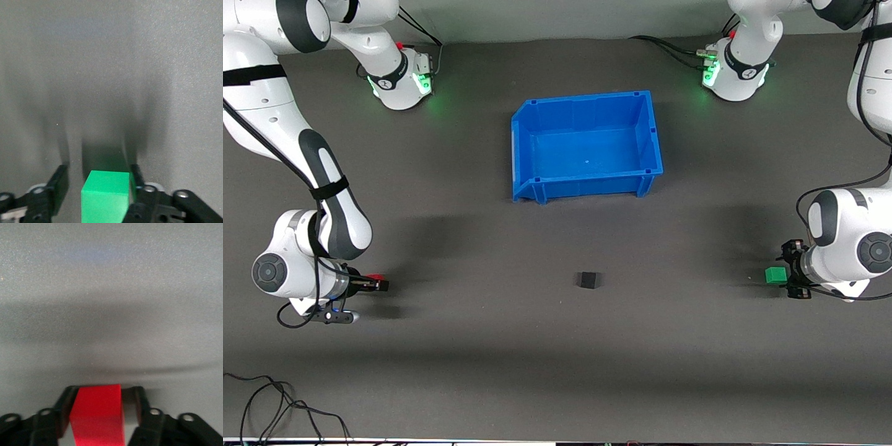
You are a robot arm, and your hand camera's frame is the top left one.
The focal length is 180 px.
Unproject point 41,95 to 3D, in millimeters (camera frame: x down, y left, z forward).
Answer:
(-14, 62, 160)

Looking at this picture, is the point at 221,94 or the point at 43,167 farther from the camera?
the point at 43,167

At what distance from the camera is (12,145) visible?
0.169 meters

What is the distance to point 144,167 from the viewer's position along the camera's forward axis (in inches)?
6.16

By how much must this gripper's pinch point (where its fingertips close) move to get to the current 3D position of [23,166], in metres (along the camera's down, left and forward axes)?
(-0.011, 0.073, 0.007)

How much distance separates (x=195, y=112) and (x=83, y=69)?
9.9 cm

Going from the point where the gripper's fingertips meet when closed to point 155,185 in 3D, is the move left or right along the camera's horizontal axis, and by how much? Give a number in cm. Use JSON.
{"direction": "right", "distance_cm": 4.1}

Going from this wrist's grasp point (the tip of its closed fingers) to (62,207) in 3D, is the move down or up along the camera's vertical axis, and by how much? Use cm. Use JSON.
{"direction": "down", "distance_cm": 2.8}

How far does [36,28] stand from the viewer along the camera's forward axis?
0.153m

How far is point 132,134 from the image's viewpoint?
0.506 feet

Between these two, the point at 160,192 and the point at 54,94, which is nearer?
the point at 160,192

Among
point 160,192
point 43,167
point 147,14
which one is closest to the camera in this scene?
point 160,192

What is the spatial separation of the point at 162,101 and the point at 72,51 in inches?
3.39

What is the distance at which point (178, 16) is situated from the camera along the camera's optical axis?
139 mm

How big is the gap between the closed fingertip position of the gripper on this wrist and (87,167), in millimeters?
16

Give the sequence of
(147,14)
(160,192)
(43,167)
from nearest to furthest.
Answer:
(160,192), (147,14), (43,167)

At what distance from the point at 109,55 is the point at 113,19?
0.028 m

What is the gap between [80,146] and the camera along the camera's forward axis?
0.529ft

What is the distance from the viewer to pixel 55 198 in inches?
4.93

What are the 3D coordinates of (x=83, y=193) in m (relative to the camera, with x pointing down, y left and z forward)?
(0.060, 0.020, 0.129)

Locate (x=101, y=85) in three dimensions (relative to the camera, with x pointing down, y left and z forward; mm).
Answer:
(-22, 9, 153)

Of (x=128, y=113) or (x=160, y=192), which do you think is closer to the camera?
(x=160, y=192)

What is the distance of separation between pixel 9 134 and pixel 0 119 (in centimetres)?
1.6

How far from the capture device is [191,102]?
14.5cm

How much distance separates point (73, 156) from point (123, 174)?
1.91 inches

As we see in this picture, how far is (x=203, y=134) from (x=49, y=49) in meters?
0.148

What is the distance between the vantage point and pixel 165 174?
155 millimetres
